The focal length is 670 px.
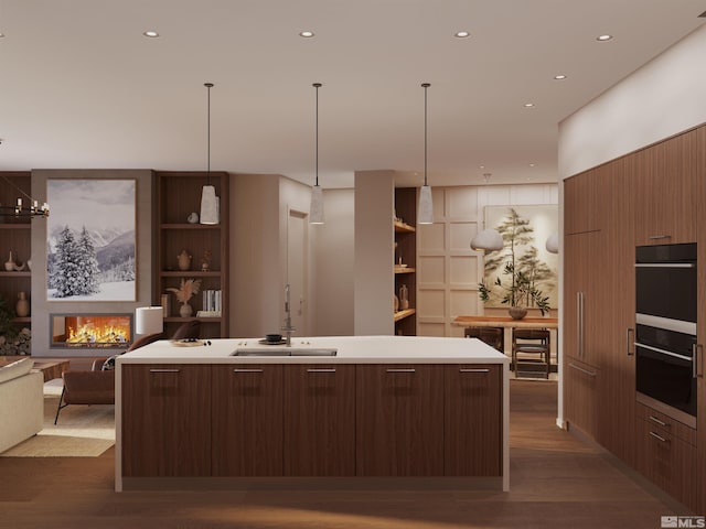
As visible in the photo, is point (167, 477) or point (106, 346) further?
point (106, 346)

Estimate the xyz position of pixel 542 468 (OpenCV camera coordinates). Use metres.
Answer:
(1.31, 1.41, 4.64)

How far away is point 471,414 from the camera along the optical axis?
13.4ft

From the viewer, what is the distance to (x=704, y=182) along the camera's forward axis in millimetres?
3428

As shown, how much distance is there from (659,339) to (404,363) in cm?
150

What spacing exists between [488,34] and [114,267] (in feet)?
21.5

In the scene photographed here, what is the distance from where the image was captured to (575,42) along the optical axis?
3.81 meters

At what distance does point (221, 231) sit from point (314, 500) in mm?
5690

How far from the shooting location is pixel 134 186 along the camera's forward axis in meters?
8.77

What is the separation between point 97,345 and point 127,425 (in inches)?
202

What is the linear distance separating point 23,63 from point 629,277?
4104 millimetres

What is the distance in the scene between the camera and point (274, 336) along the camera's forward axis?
464 centimetres

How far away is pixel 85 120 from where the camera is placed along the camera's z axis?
586 cm

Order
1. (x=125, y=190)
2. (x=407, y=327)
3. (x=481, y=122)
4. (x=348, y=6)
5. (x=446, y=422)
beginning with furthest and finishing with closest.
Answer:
(x=407, y=327) → (x=125, y=190) → (x=481, y=122) → (x=446, y=422) → (x=348, y=6)

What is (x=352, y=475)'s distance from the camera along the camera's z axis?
13.5ft

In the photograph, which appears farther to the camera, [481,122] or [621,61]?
[481,122]

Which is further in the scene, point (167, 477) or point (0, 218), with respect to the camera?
point (0, 218)

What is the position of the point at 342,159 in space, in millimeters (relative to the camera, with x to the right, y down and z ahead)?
(-124, -1242, 7914)

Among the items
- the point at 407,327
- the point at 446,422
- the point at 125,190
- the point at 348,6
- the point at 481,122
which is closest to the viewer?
the point at 348,6

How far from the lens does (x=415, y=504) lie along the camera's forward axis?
3916mm

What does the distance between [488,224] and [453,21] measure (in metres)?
7.04

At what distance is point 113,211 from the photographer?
876 cm

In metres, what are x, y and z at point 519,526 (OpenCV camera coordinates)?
(0.89, 1.41, 3.61)
